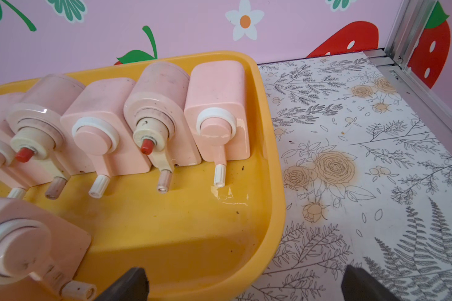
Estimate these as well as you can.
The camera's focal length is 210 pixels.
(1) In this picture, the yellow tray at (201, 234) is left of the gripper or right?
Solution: Left
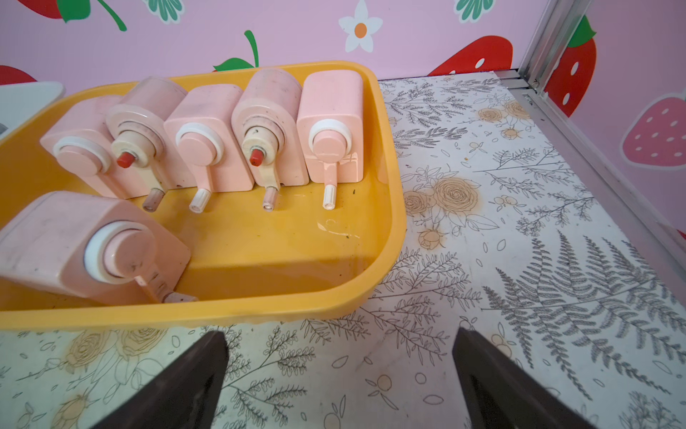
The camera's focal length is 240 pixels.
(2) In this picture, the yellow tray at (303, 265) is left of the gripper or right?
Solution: Left
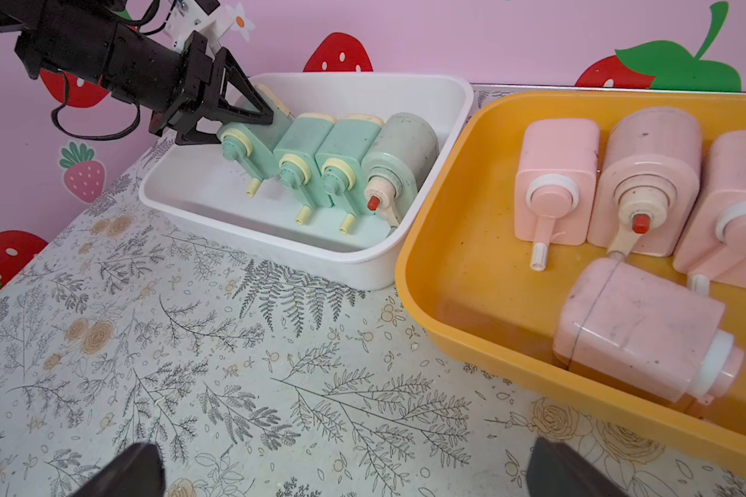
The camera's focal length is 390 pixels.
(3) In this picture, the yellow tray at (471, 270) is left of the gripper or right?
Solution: Right
